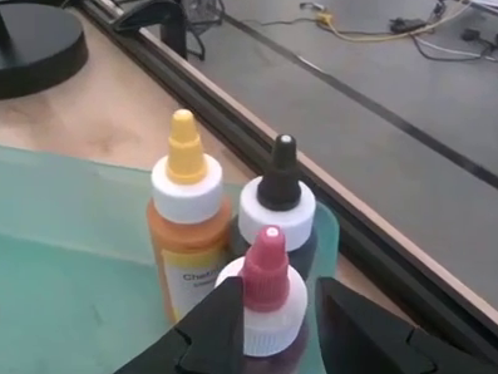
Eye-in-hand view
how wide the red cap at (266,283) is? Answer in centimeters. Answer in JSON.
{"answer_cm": 1.2}

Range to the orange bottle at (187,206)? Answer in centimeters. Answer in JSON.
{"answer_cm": 14.8}

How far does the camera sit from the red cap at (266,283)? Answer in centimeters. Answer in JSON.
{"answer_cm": 10.6}

